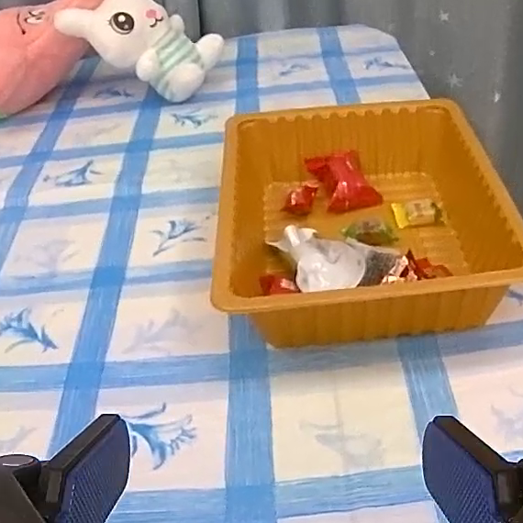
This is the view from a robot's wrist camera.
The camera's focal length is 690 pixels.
Do you know how wide the orange plastic tray is? Answer: 21.4 cm.
Quick one: the orange plastic tray or the white rabbit plush at (132, 33), which is farther out from the camera? Answer: The white rabbit plush.
